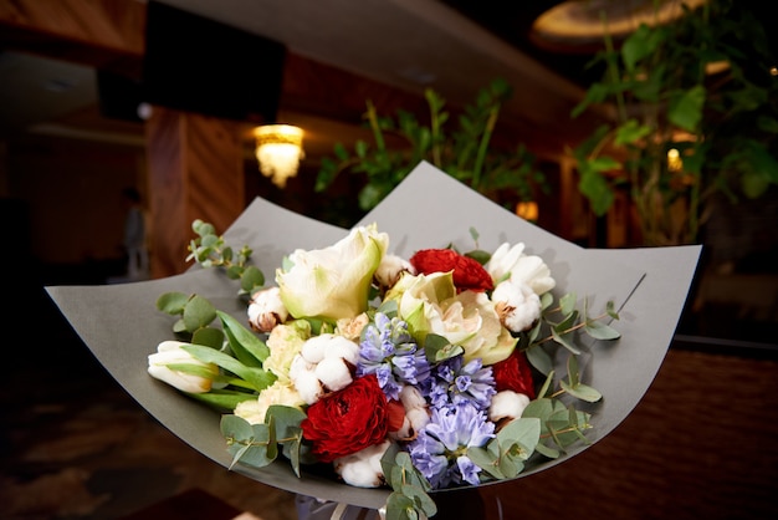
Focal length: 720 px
- From end to end, how long is the red ranunculus flower at pixel (347, 419) (mm)?
- ~63mm
- How far does the camera sit from the green leaf at pixel (233, 366) (mm)?
- ~569mm
- How far off is the red ranunculus flower at pixel (347, 419) from the green leaf at pixel (233, 366) (mm)?
- ~124mm
- closer one? the red ranunculus flower at pixel (347, 419) / the potted green plant at pixel (438, 149)
- The red ranunculus flower
